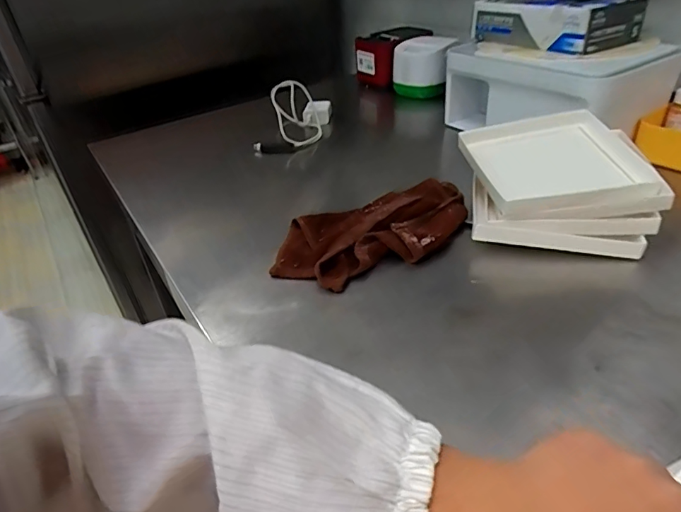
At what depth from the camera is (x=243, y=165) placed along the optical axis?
1274 mm

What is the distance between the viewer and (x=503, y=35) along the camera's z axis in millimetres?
781

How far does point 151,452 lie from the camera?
0.239 meters

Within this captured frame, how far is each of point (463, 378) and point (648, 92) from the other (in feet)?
1.881

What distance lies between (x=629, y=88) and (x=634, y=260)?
0.979ft

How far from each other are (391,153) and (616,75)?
1.852ft

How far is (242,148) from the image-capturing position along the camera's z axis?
1.216m

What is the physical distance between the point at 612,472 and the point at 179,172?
3.849 feet

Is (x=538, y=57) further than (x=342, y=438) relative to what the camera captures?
Yes

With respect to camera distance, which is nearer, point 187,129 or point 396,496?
point 396,496

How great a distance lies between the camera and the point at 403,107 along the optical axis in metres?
1.078

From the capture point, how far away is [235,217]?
1438mm

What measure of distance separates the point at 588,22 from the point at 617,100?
119 millimetres

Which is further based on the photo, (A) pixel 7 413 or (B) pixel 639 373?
(B) pixel 639 373

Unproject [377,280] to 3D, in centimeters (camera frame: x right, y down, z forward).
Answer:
(4.3, 2.8, 53.5)

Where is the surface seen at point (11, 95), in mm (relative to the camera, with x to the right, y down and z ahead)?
(-1516, -741, 2147)

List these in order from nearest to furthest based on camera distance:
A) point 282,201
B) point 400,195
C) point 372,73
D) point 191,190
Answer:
point 400,195
point 372,73
point 191,190
point 282,201

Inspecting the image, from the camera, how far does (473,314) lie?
467 millimetres

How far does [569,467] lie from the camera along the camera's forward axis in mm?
237

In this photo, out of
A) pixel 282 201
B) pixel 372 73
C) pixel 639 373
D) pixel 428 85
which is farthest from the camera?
pixel 282 201

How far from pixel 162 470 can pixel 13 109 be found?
2.664 m

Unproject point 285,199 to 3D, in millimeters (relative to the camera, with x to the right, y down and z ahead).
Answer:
(-170, -174, 1447)

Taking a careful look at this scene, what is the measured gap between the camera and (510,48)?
77.4cm
